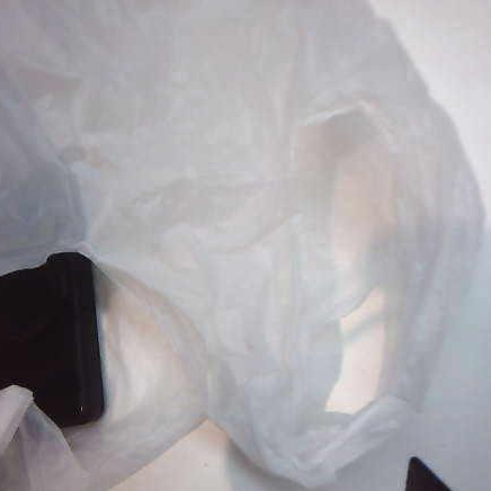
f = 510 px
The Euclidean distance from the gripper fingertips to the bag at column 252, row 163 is 19 cm.
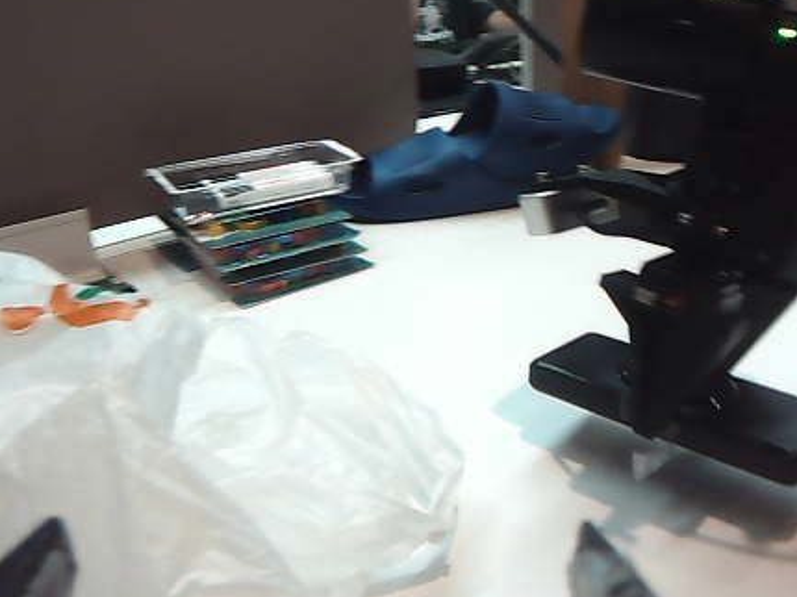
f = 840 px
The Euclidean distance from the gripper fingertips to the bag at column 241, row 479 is 30 cm.
